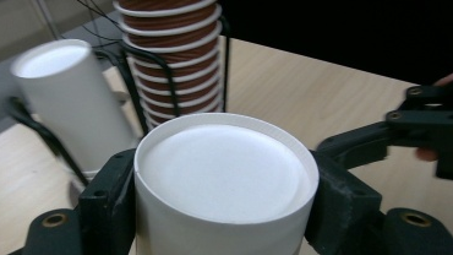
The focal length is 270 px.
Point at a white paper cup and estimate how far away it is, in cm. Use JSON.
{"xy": [228, 174], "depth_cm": 8.5}
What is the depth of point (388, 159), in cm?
26.7
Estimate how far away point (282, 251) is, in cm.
7.4
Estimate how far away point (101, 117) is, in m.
0.204
